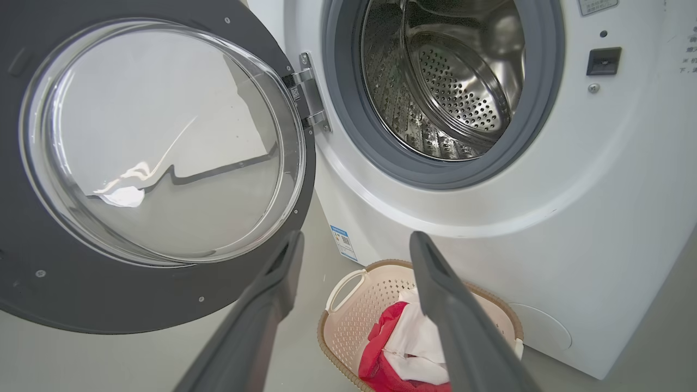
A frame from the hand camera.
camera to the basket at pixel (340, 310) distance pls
Approximately 51.2 centimeters.
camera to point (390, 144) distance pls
Approximately 51.8 centimeters.
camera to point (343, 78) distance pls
Approximately 46.0 centimeters.
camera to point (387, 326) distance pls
Approximately 45.4 centimeters.
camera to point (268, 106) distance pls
Approximately 46.8 centimeters.
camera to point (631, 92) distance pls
Approximately 21.5 centimeters.
